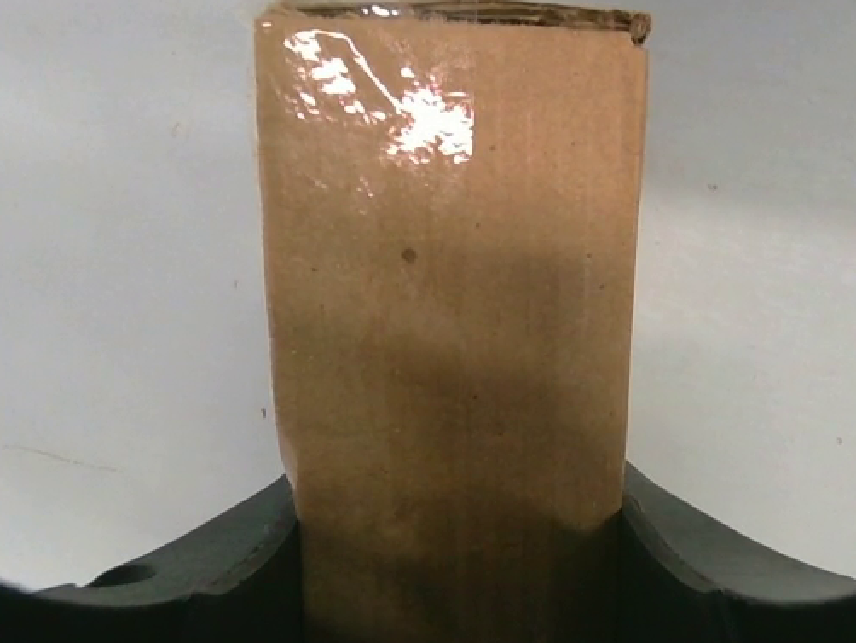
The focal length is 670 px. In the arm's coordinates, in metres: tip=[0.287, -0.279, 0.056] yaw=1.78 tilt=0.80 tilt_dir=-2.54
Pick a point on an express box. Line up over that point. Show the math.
Express box: at (452, 236)
Spot straight below the gripper: (526, 380)
Gap right in the picture ~ 0.018 m, after correcting for the viewing angle (in raw pixels, the point is left of the landing spot)
Gap up in the picture ~ 0.041 m
Picture right, in the arm's axes = (cos(yaw), sin(yaw)) = (cos(1.78), sin(1.78)) = (-0.208, 0.978)
Picture up, in the arm's axes = (-sin(yaw), cos(yaw)) = (-0.978, -0.208)
Move = gap right * picture right + gap up * picture up = 0.018 * (-0.208, 0.978) + 0.041 * (-0.978, -0.208) = (-0.044, 0.009) m
Target = tip + move = (0.287, -0.279) + (-0.044, 0.009) = (0.243, -0.270) m
Distance to move = sqrt((-0.044)**2 + 0.009**2) = 0.045 m
Lined up already (within 0.02 m)? 0.045 >= 0.02, so no
